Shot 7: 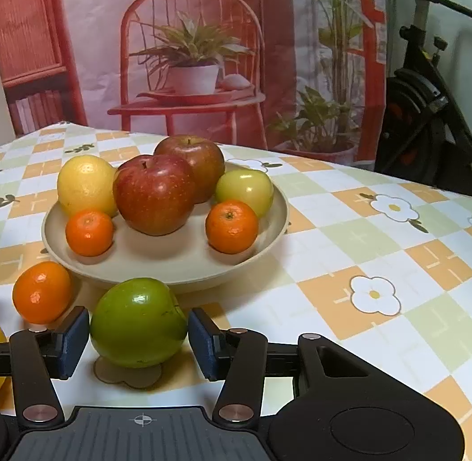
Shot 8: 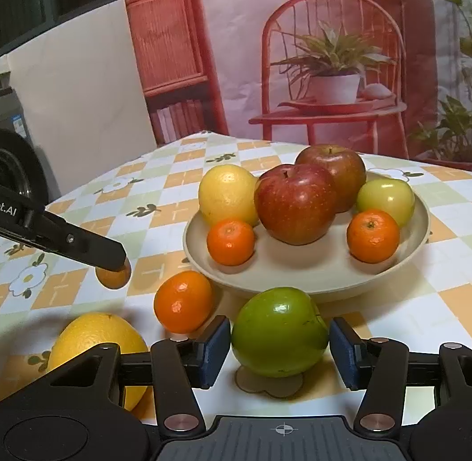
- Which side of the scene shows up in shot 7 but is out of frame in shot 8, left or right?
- right
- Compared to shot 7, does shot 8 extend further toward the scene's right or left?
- left
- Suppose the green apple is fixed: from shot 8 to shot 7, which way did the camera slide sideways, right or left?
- right
